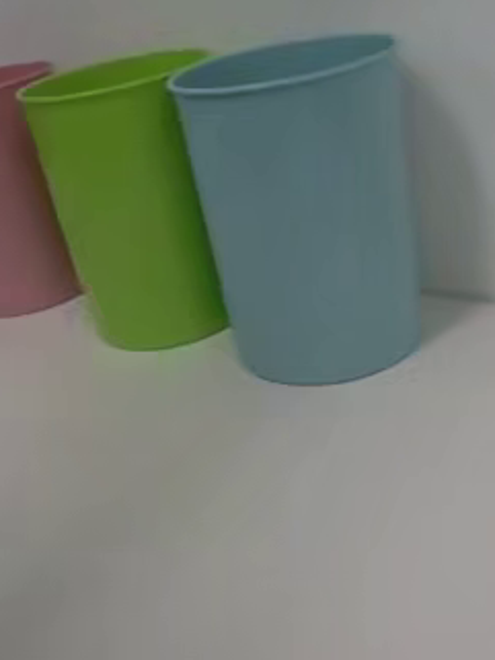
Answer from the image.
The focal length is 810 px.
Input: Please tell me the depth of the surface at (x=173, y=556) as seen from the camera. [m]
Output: 0.443 metres
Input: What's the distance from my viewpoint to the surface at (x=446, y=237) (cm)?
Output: 62.3 centimetres
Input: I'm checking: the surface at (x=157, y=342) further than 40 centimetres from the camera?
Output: yes
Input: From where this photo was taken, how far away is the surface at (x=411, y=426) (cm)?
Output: 50.4 centimetres
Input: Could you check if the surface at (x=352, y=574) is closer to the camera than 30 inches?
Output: yes
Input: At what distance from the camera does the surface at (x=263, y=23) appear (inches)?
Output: 24.2 inches
